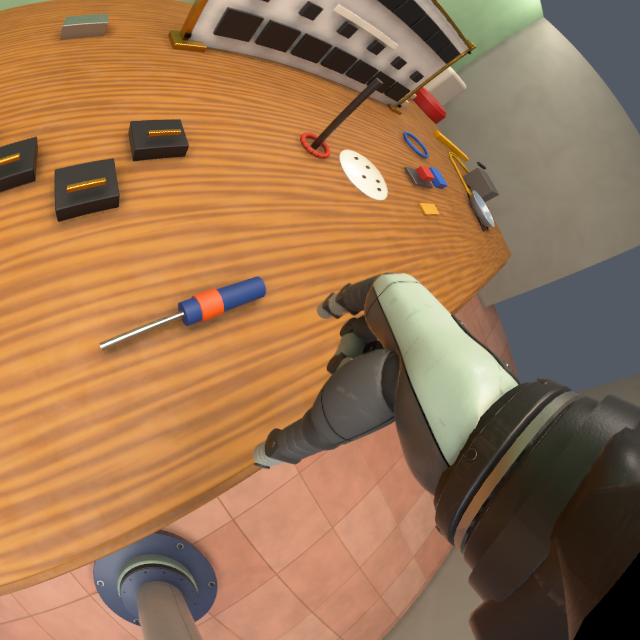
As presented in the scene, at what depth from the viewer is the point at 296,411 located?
1.306 feet

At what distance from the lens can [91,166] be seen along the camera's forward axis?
0.891ft

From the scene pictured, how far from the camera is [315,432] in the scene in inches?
4.60

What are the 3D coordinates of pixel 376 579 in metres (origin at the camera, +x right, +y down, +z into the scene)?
(0.325, 1.492, 1.148)

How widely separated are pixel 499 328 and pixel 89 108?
158.44 inches

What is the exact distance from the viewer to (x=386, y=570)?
3.952 feet

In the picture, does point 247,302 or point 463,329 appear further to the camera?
point 247,302

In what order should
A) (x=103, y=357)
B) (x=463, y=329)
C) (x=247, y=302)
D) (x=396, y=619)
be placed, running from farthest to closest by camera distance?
(x=396, y=619), (x=247, y=302), (x=103, y=357), (x=463, y=329)

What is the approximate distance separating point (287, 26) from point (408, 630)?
9.774ft

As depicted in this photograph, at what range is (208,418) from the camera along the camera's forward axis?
0.322 m

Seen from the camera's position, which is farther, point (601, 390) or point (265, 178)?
point (601, 390)

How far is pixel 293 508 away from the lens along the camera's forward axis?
1062 millimetres

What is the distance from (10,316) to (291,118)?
2.390 ft

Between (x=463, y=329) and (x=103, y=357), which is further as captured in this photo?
(x=103, y=357)

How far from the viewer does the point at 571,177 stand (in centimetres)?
177.4

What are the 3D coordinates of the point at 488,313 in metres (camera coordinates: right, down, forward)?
(2.040, -0.079, 3.062)

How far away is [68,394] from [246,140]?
544 millimetres

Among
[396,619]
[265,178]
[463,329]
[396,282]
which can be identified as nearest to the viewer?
[463,329]

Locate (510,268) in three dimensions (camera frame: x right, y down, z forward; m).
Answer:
(2.053, -0.555, 2.586)

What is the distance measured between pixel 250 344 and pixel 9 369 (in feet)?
1.076

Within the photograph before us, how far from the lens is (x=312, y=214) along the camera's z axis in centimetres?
54.2

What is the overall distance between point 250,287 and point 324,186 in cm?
35.3

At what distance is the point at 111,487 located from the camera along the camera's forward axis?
223 millimetres
